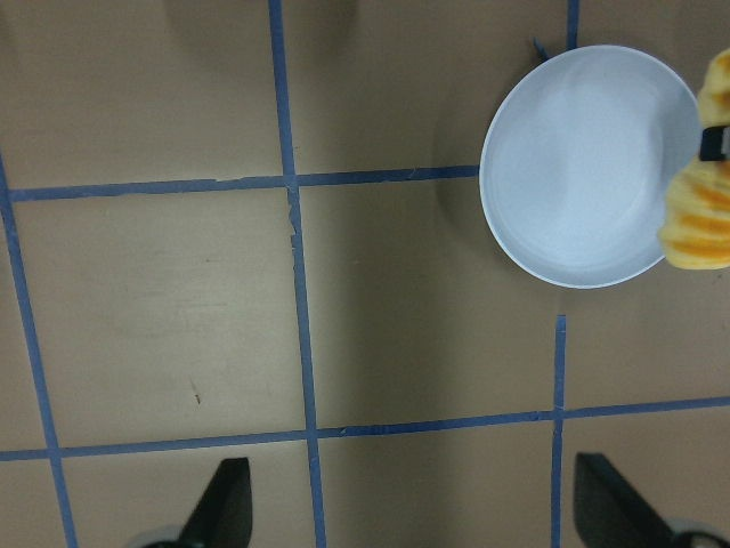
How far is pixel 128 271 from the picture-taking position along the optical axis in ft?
1.513

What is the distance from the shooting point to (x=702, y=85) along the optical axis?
459 mm

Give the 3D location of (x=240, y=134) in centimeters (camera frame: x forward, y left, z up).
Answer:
(44.2, 10.9, 11.6)

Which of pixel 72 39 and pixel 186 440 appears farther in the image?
pixel 186 440

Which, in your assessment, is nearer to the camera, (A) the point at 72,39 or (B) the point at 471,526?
(A) the point at 72,39

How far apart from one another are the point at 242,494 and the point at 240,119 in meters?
0.363

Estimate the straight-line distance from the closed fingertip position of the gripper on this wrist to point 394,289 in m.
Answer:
0.323

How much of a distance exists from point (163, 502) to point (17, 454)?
0.142 metres

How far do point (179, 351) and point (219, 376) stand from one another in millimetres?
43

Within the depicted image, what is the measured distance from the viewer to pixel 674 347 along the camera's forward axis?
513 millimetres

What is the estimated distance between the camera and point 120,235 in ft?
1.489

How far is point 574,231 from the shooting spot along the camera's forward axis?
476mm

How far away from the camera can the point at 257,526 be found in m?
0.525

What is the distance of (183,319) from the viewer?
47.4 centimetres

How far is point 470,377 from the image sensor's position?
50.5cm

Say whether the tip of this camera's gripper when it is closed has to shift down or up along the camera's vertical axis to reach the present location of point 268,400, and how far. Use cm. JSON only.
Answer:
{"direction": "down", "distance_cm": 6.1}

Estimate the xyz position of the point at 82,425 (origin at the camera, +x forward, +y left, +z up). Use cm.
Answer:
(49.0, 26.7, -14.2)

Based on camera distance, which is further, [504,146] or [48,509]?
[48,509]

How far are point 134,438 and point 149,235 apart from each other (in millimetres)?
195

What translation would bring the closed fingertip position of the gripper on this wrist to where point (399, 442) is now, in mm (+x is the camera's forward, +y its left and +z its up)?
(354, -17, -107)

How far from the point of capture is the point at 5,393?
478 mm

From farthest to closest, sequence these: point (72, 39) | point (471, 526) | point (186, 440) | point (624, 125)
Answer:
1. point (471, 526)
2. point (186, 440)
3. point (624, 125)
4. point (72, 39)

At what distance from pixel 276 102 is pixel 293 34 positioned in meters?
0.055

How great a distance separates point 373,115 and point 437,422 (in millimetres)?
293

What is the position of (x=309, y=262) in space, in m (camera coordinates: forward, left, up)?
(0.470, 0.054, 0.010)

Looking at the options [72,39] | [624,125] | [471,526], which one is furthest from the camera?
[471,526]

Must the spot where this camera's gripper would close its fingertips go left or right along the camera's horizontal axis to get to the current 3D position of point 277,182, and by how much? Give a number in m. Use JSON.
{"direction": "left", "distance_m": 0.091}
